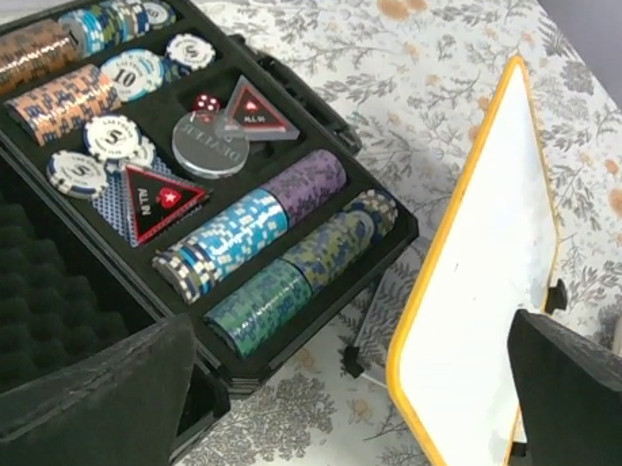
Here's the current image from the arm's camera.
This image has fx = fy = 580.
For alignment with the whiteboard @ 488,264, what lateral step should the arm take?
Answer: I'd say 9.0 cm right.
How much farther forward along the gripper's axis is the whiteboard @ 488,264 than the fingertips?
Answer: Around 16.6 cm to go.
